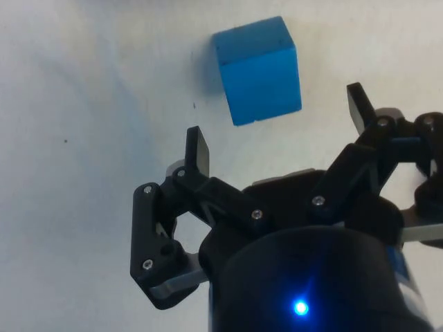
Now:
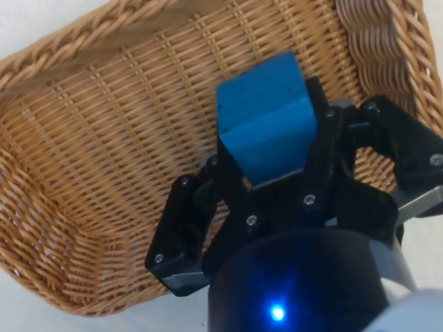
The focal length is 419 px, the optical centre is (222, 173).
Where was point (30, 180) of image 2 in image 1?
out of view
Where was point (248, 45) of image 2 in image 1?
out of view
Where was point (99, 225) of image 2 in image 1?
out of view
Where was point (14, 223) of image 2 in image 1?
out of view
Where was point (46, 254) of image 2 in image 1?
out of view
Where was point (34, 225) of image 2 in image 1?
out of view
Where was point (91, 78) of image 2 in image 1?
out of view
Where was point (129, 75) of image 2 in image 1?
out of view
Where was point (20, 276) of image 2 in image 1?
out of view
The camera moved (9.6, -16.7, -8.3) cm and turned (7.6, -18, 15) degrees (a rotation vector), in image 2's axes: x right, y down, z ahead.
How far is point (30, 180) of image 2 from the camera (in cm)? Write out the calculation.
In image 1: out of view, so can't triangulate
Depth by eye: about 31.0 cm
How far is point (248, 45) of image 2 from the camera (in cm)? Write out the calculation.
In image 1: out of view, so can't triangulate
Depth by eye: about 26.4 cm
